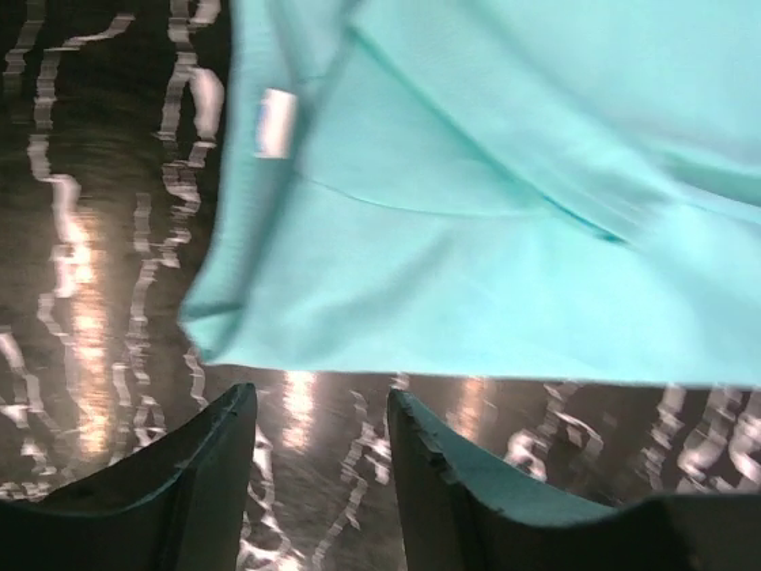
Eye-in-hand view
Query: Hey, how would you shift the white tag at x=279, y=102 so it ends up where the teal fabric at x=518, y=186 is? Use the camera's left/right, up/down and forward/back.
A: left 0.11 m, up 0.03 m, forward 0.02 m
B: right 0.11 m, down 0.03 m, forward 0.02 m
C: left 0.11 m, down 0.03 m, forward 0.02 m
D: right 0.11 m, up 0.03 m, forward 0.02 m
Result: B
Query: Is the width of the white tag at x=279, y=102 over 0.036 m?
A: Yes
B: No
Result: B
